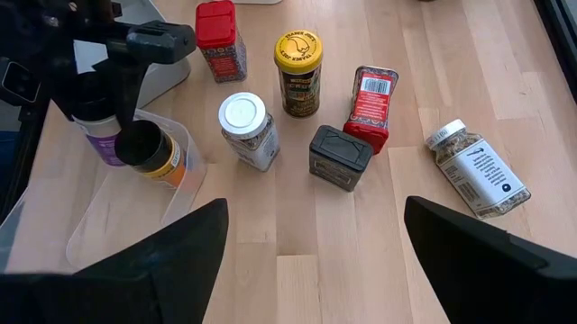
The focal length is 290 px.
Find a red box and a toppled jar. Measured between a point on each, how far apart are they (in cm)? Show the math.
Red box: at (371, 106), depth ≈ 31.1 cm
Toppled jar: at (474, 168), depth ≈ 30.5 cm
Gap across the image ≈ 12.6 cm
Depth gap = 31.1 − 30.5 = 0.6 cm
Total distance = √(gap across the image² + depth gap²) = √(12.6² + 0.6²) = 12.6 cm
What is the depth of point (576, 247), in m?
0.313
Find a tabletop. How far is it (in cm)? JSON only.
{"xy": [379, 261], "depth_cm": 32.2}
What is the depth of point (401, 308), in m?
0.305
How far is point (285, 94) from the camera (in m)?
0.350
